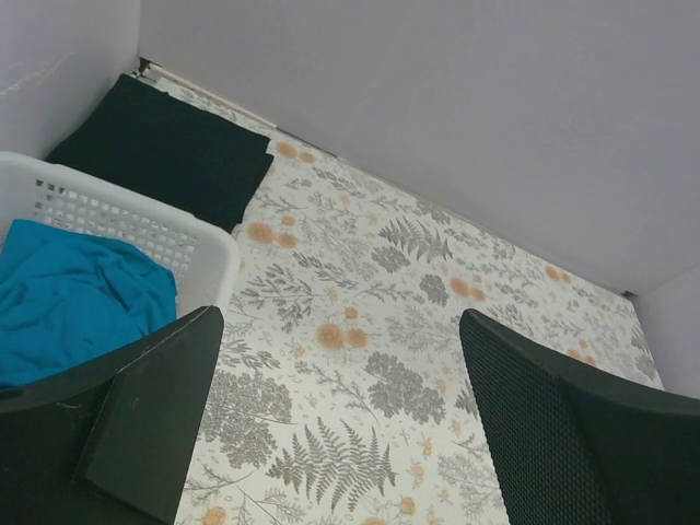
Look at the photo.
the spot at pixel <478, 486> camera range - 54.7 centimeters
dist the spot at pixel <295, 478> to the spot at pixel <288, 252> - 30.2 centimeters
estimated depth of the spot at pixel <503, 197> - 85.2 centimeters
